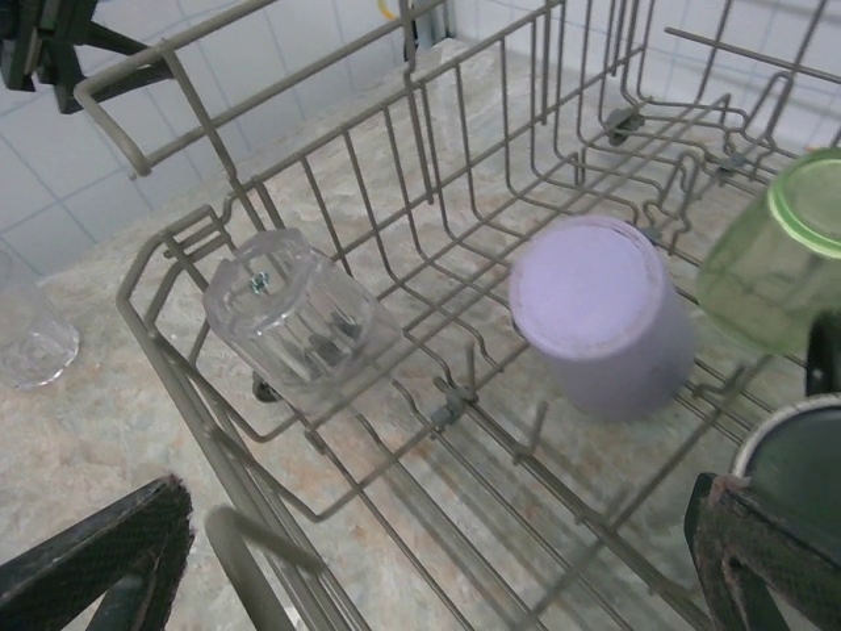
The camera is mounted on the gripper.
The axial distance from the jaws to the lavender tumbler @ column 597, row 305 is 11 cm.
To reach the black handled mug @ column 790, row 459, the hand has to go right.
Measured against the claw, the lavender tumbler @ column 597, row 305 lies right.
